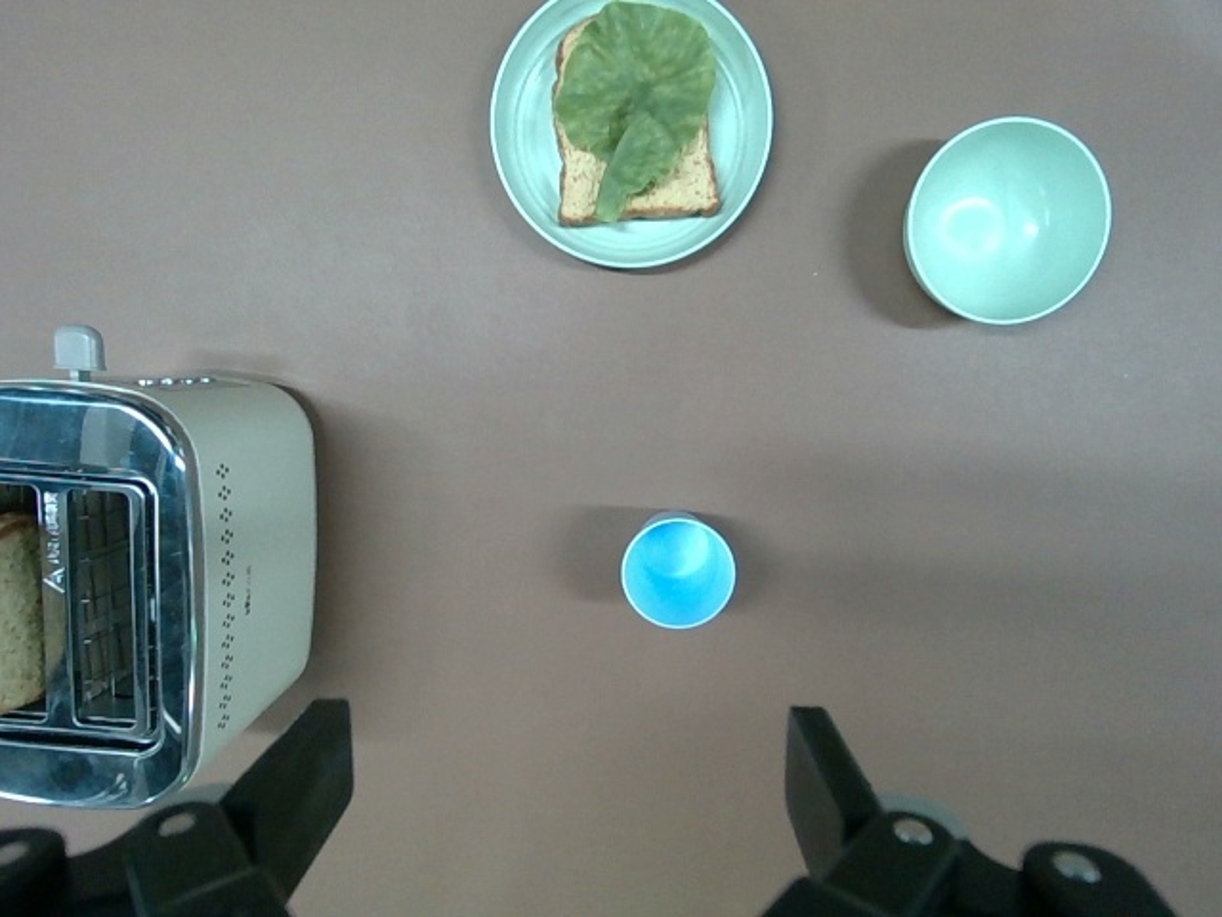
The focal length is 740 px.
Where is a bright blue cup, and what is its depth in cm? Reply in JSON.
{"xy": [678, 570], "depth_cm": 58.1}
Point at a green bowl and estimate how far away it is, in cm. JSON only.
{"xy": [1007, 218], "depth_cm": 53.4}
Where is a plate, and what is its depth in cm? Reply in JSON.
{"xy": [736, 182], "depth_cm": 53.7}
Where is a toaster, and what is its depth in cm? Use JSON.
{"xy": [134, 575], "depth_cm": 41.4}
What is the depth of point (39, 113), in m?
0.552
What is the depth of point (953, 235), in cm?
53.7
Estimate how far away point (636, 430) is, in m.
0.574
